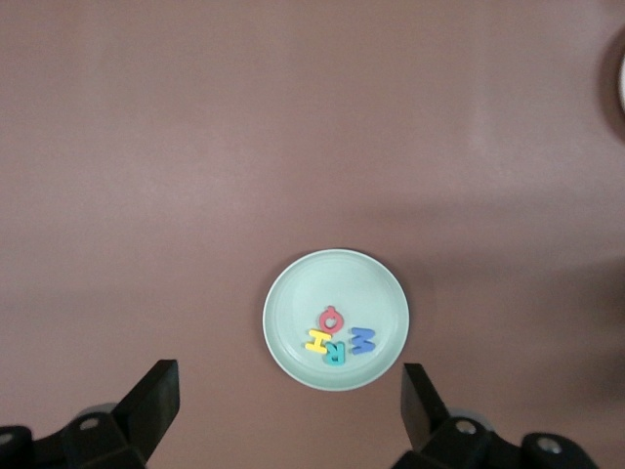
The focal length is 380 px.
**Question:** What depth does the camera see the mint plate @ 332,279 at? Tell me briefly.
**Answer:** Around 53.2 cm.

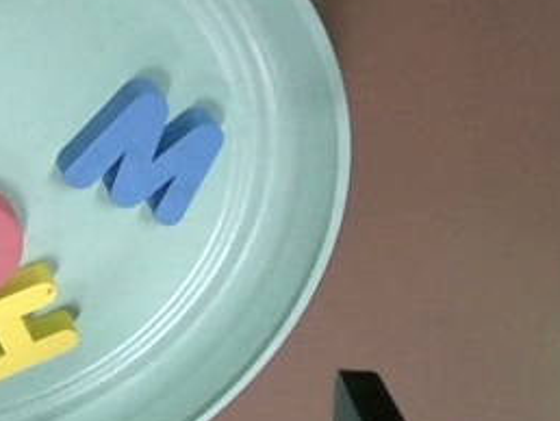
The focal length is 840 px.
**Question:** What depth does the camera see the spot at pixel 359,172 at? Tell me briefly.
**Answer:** Around 26.5 cm.

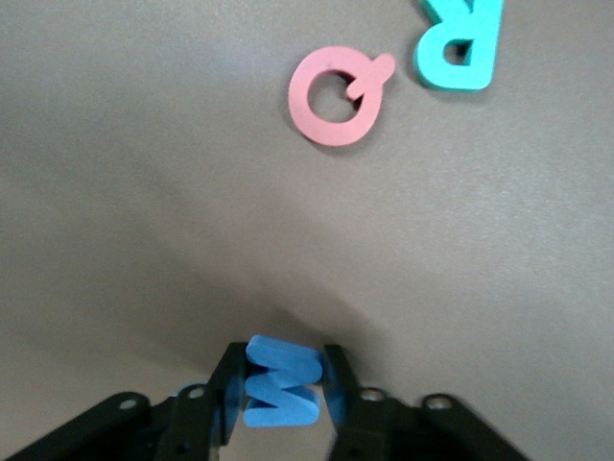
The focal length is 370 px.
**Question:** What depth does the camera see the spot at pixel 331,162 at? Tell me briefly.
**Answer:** Around 13.7 cm.

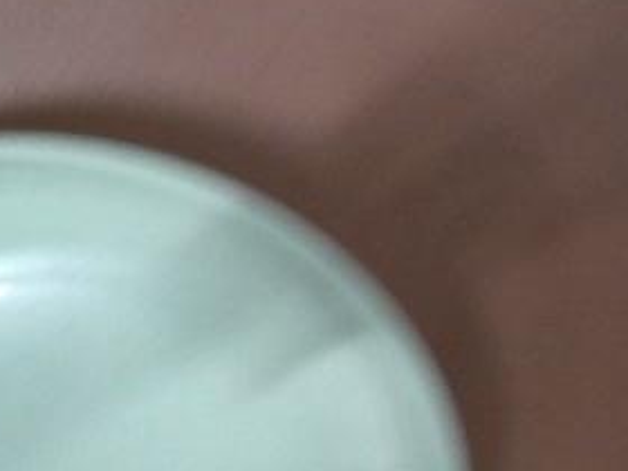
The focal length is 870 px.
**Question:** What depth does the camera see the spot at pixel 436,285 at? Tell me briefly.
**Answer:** Around 22.3 cm.

